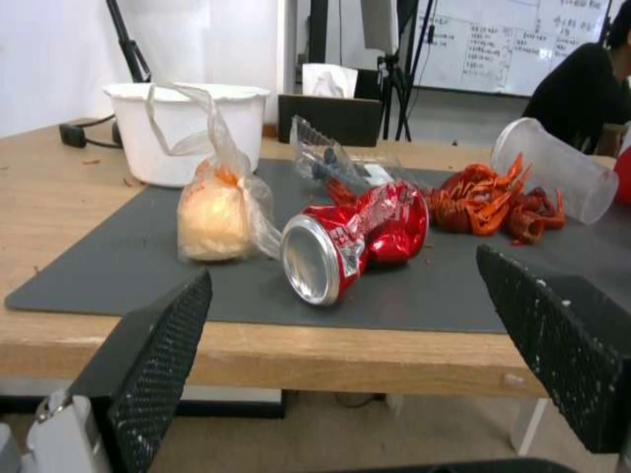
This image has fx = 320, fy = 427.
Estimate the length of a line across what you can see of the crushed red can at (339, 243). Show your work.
Actual size ≈ 13.2 cm
Edge pixels: (286, 274), (421, 197)
Apparent size = √((421 − 286)² + (274 − 197)²) = 155 px
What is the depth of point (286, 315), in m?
0.240
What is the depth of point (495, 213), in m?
0.388
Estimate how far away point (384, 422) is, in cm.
118.3
